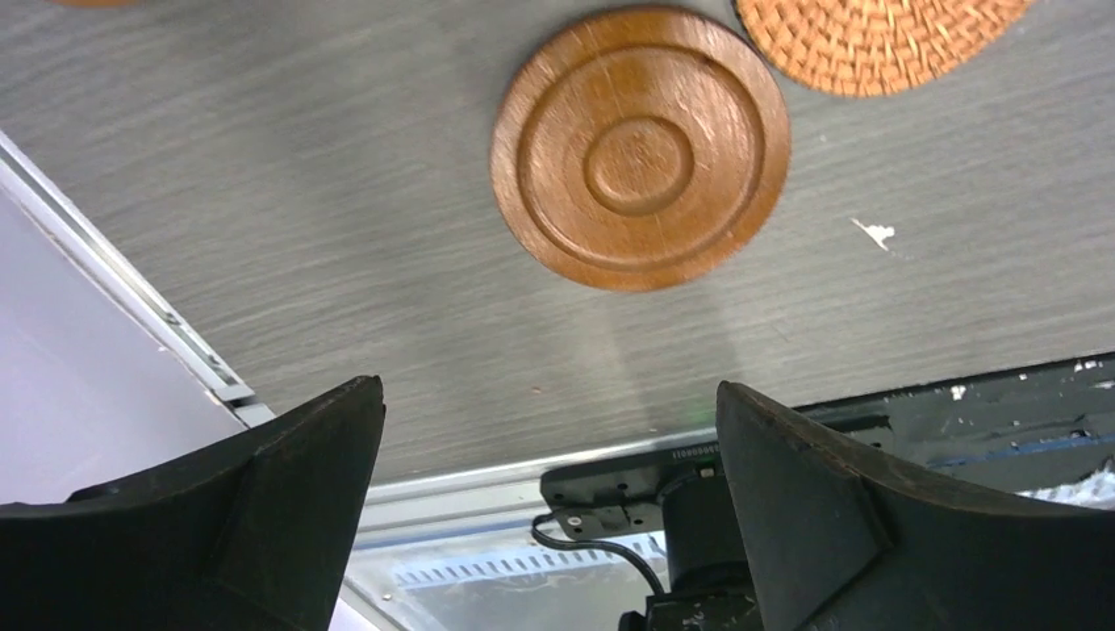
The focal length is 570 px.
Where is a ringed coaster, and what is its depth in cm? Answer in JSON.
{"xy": [640, 137], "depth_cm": 20.6}
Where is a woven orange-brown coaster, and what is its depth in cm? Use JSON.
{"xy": [854, 46], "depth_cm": 18.4}
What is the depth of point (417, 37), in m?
0.193
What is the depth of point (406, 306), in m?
0.270
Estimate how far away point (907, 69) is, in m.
0.186
